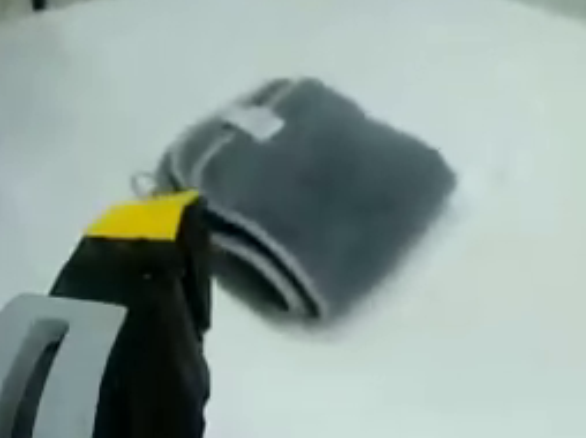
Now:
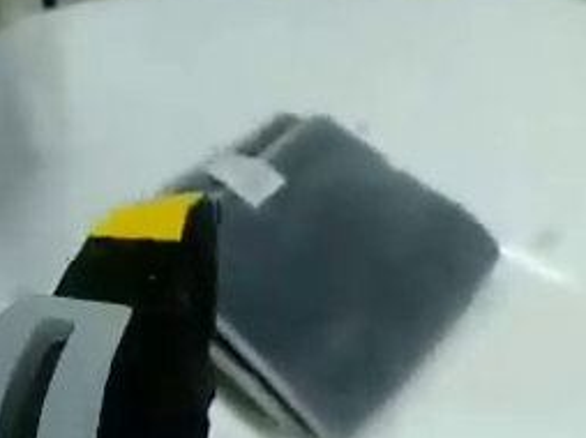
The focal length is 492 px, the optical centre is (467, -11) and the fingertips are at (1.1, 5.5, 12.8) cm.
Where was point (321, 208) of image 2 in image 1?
[317, 144]
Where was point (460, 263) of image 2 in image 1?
[430, 184]
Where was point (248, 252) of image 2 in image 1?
[259, 173]
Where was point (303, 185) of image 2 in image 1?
[300, 127]
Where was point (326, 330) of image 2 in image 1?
[325, 227]
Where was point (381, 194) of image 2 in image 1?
[364, 134]
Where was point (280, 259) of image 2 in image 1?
[285, 178]
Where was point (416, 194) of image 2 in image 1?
[392, 135]
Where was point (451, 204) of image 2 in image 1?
[420, 142]
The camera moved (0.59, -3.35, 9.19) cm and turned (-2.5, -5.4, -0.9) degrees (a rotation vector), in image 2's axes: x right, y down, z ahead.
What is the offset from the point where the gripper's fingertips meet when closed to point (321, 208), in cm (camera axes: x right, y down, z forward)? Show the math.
In image 1: (317, 144)
Lens distortion: too large to triangulate
Depth by eye: about 26.7 cm
Right of the camera: about -8.8 cm
Down from the camera: about 13.3 cm
Offset = (right, down, depth) - fingertips = (-8.8, 13.3, 26.7) - (1.1, 5.5, 12.8) = (-9.9, 7.8, 13.9) cm
Between the fingers? no
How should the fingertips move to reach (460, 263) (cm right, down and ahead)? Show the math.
In image 1: (430, 184)
Lens distortion: too large to triangulate
Depth by eye: about 25.7 cm
Right of the camera: about -0.4 cm
Down from the camera: about 16.2 cm
Offset = (right, down, depth) - fingertips = (-0.4, 16.2, 25.7) - (1.1, 5.5, 12.8) = (-1.5, 10.7, 12.9) cm
Between the fingers? no
